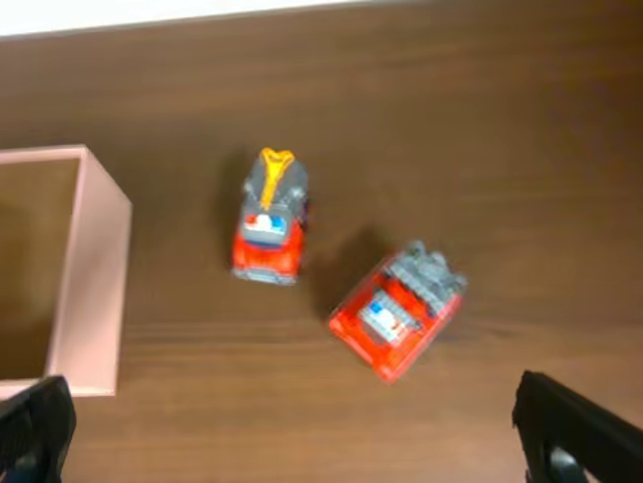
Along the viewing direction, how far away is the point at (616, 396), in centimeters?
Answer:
About 37.6 centimeters
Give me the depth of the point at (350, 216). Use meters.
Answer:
About 0.432 meters
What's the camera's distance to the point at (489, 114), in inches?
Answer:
About 19.2 inches
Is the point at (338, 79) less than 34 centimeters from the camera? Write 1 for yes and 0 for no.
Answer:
0
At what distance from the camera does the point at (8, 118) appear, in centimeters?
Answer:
About 47.2 centimeters
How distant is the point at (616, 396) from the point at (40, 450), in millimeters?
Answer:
About 427 millimeters
